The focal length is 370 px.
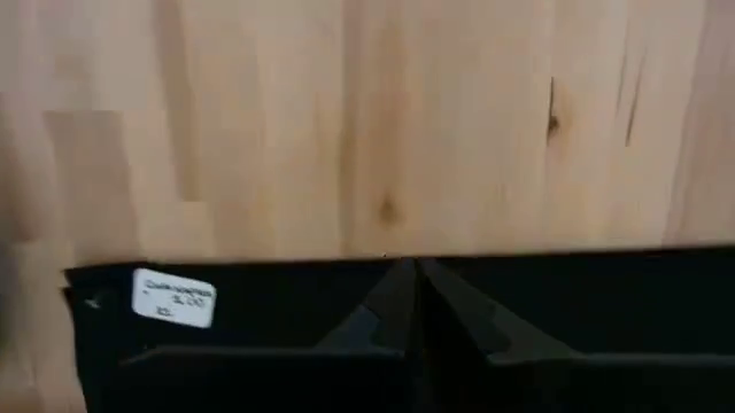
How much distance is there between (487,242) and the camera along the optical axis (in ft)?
0.815

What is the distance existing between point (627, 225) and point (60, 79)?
0.364 meters

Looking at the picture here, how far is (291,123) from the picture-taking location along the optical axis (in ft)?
0.734

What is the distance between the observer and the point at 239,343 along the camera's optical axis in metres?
0.261

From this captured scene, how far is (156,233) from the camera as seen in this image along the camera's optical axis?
23.9cm

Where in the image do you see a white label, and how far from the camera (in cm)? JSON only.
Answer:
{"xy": [173, 297], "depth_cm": 25.1}

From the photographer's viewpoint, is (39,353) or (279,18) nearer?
(279,18)

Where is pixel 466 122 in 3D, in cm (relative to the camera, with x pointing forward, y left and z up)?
(22.7, -5.9, 5.4)

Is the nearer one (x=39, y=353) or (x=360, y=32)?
(x=360, y=32)

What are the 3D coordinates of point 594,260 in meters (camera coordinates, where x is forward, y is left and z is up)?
(0.254, -0.154, -0.035)

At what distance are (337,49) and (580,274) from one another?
0.219 meters

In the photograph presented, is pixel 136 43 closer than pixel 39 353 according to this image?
Yes

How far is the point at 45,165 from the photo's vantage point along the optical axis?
0.737 feet

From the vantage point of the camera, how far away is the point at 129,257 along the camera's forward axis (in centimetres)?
24.2

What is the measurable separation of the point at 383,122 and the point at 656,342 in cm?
25.8

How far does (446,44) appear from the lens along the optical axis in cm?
21.5

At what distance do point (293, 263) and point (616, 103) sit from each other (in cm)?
22.7

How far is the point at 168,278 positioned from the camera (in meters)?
0.247
